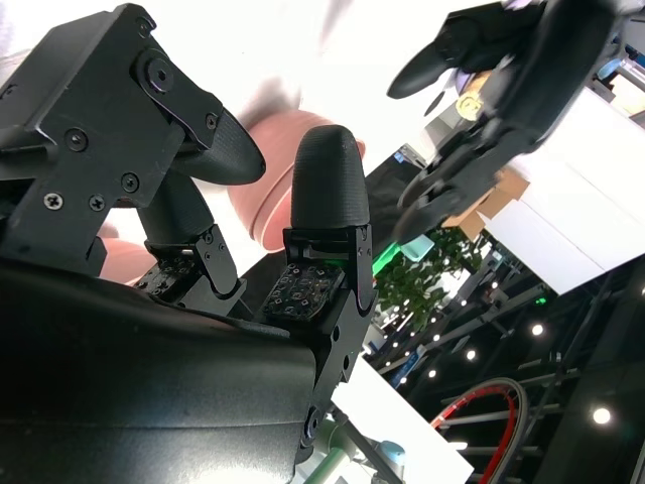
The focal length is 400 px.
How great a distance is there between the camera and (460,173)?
0.839ft

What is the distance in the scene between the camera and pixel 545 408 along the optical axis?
3030 millimetres

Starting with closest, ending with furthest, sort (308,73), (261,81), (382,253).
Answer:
(261,81) → (308,73) → (382,253)

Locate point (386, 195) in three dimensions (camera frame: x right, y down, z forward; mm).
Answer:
(174, -143, 1138)

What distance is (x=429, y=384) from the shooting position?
4.545 metres

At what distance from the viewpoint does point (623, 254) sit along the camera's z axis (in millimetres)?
2089

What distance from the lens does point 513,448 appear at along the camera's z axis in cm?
297.5

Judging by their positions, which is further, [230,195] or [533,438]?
[533,438]

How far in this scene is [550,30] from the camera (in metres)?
0.215

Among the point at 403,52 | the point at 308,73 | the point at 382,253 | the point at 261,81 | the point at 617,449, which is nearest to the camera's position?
the point at 261,81

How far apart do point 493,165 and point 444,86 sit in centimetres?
54.2

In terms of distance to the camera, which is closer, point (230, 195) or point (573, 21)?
point (573, 21)

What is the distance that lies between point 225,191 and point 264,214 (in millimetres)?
61

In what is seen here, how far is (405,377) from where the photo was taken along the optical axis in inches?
180.85

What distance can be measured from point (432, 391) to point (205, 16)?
4832 millimetres

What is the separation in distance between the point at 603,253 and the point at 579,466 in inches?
57.39

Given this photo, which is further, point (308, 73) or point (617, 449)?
point (617, 449)

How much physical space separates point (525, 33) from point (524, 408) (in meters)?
3.475

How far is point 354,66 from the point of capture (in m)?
0.377

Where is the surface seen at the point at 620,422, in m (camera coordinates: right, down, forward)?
(1.894, 1.143, 2.522)

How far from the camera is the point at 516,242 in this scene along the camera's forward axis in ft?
8.227

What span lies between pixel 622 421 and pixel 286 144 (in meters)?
3.185

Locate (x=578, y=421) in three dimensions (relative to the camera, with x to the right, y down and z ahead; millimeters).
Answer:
(1781, 1243, 2759)
